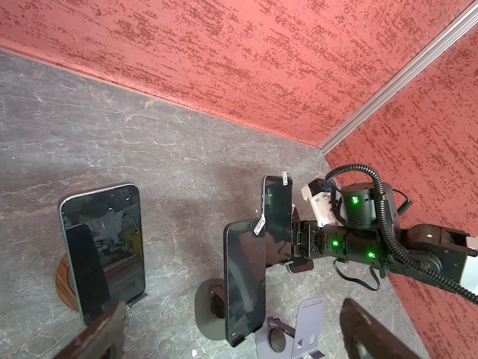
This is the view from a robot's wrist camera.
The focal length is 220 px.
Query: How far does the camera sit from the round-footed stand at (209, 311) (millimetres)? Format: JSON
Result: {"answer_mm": 335}
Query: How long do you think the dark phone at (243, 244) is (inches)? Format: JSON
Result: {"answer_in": 5.7}
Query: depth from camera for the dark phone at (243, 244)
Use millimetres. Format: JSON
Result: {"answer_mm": 282}
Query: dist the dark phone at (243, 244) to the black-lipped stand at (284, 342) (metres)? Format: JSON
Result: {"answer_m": 0.213}
